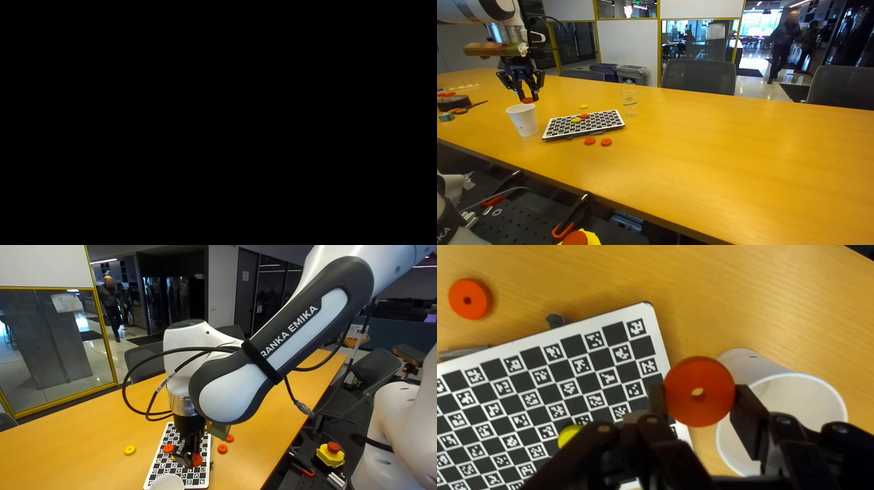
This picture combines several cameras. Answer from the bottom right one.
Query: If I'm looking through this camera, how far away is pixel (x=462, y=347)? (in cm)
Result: Approximately 30.8 cm.
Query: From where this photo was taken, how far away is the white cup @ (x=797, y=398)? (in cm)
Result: I'd estimate 28.4 cm.
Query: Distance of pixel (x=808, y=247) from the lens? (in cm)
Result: It's about 29.1 cm away.
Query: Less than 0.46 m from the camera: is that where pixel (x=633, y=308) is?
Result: yes
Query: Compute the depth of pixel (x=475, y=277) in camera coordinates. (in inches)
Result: Maybe 11.3 in.
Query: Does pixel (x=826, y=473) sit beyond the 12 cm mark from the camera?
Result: no
